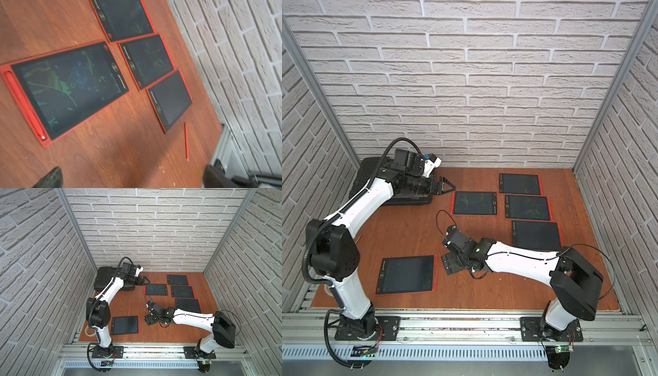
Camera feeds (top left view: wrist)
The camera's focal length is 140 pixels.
The thin red stylus at 186,141 is located 17.2 in from the end effector's fingertips.
